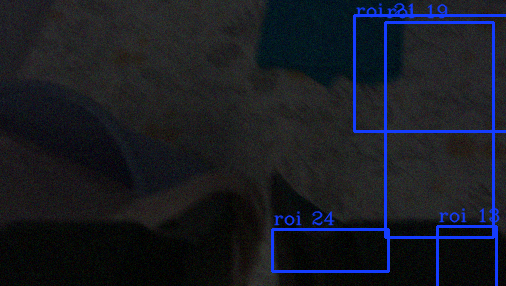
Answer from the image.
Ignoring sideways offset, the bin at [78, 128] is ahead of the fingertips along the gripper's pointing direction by 7.6 centimetres.
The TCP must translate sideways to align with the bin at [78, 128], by 15.8 centimetres left.
